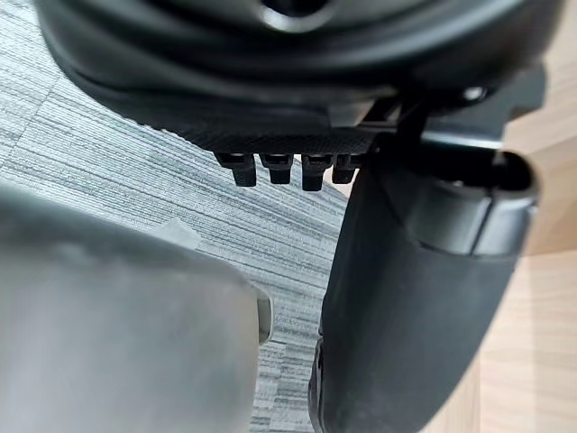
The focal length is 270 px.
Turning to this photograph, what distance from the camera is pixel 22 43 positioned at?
1.295 feet

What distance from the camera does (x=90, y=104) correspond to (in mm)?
426

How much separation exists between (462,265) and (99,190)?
500mm

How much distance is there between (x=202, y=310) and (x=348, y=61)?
0.074 metres

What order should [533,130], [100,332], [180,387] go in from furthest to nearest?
[533,130], [180,387], [100,332]

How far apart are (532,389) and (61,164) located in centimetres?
87.7

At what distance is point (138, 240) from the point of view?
7.6 cm

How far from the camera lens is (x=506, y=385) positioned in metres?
0.536

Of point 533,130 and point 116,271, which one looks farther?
point 533,130

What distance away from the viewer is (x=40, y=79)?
15.69 inches

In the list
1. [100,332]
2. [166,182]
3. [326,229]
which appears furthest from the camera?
[326,229]

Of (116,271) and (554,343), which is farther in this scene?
(554,343)

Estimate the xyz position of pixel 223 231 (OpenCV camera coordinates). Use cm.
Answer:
(-14.1, 0.2, 49.2)

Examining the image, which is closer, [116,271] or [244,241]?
[116,271]

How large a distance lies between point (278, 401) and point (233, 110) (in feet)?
1.779

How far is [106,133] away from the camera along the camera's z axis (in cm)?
43.0

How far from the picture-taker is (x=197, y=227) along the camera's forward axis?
471 mm

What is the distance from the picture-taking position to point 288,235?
1.822 feet

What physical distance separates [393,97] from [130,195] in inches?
18.89

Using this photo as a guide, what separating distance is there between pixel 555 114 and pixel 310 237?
41.1cm

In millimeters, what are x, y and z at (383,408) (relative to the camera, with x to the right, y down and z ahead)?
(18, 39, 60)

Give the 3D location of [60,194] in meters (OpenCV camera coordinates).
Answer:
(-0.344, -0.051, 0.387)

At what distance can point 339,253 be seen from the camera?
0.228 feet
